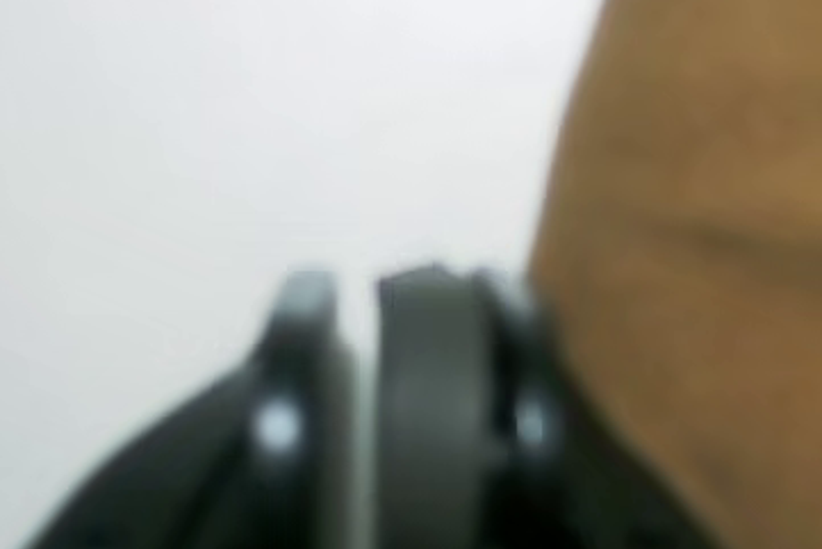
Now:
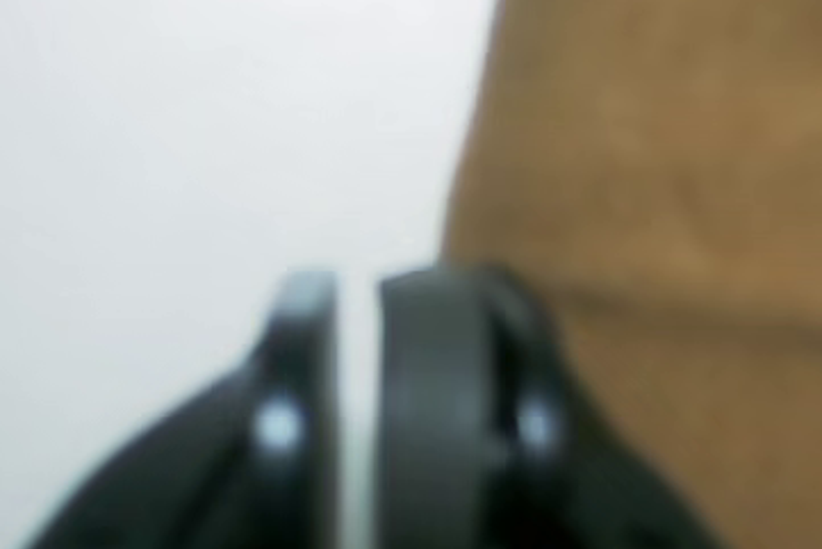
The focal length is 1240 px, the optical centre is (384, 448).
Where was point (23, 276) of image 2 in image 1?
[106, 287]
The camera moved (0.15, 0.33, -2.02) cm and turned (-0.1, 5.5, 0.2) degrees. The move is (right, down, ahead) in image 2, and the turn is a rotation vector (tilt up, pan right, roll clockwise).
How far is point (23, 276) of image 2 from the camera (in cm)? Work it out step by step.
In image 1: (106, 287)
Lens distortion: small
Corrected for the turn = (106, 287) rotated by (0.1, -5.5, -0.2) degrees = (-23, 282)
Shift in x = -23 - 23 = -46 px
Pixels from centre = -23 - 384 = -407 px
Depth = (focal length × move right - pixels from centre × move ahead) / shift = (1240 × 0.15 - (-407) × (-2.02)) / (-46) = (186 - 822.14) / (-46) = -636.14 / (-46) = 13.8 cm
